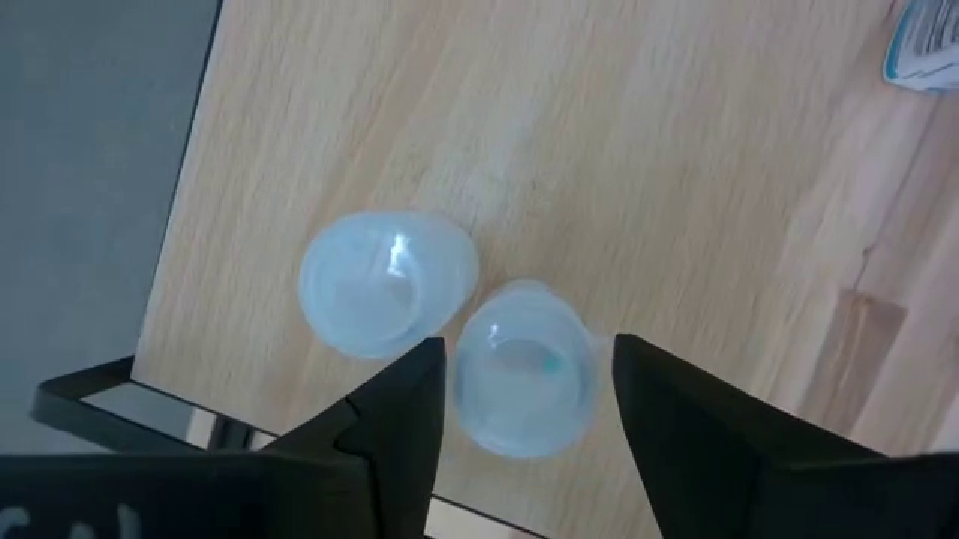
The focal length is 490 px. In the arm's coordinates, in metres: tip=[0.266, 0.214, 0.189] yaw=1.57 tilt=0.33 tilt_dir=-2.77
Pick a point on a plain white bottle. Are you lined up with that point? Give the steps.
Plain white bottle: at (525, 390)
Going straight down, the gripper lands at: (528, 359)
Gap right in the image ≈ 0.000 m
Gap up in the image ≈ -0.004 m
Image right, in the arm's axes = (cos(yaw), sin(yaw)) = (cos(1.57), sin(1.57)) = (0.001, 1.000)
Image up, in the arm's axes = (-sin(yaw), cos(yaw)) = (-1.000, 0.001)
Move = gap right × image right + gap up × image up = 0.000 × (0.001, 1.000) + (-0.004) × (-1.000, 0.001) = (0.004, 0.000) m
Target = tip + move = (0.266, 0.214) + (0.004, 0.000) = (0.270, 0.214) m
Distance to move = √(0.004² + 0.000²) = 0.004 m
Lined up (within 0.02 m)? 0.004 < 0.02, so yes
